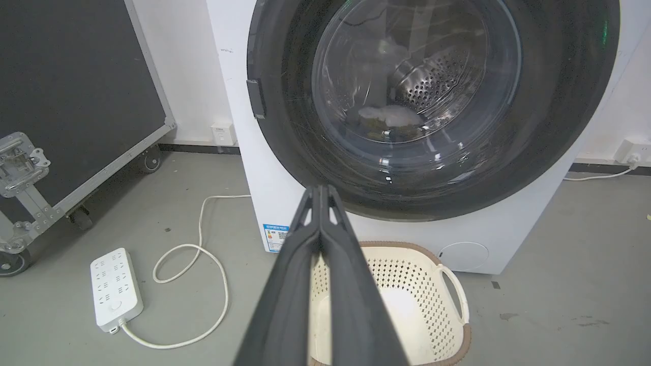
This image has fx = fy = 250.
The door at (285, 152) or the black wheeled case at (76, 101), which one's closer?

The door.

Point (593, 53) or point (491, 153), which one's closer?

Point (593, 53).

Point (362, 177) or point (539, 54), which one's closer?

Point (539, 54).

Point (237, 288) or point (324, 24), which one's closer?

Point (324, 24).

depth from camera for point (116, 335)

55.7 centimeters.

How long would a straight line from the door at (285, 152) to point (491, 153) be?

34.2 centimeters.

